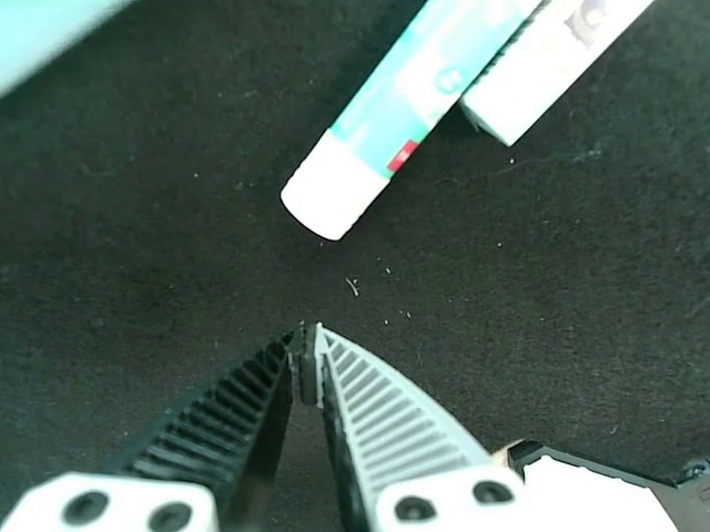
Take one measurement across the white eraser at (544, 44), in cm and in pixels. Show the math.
Real span ≈ 1.8 cm
Edges: (526, 26), (578, 77)
Span in pixels = √((578 − 526)² + (77 − 26)²) = 73 px
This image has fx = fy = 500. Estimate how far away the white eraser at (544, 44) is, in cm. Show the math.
Depth = focal length × real span / span in pixels = 500 × 1.8 / 73 = 12.3 cm
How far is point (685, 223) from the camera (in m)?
0.155
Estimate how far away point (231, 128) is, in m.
0.143
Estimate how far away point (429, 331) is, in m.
0.169
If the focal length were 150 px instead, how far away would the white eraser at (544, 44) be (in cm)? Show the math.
Depth = focal length × real span / span in pixels = 150 × 1.8 / 73 = 3.7 cm
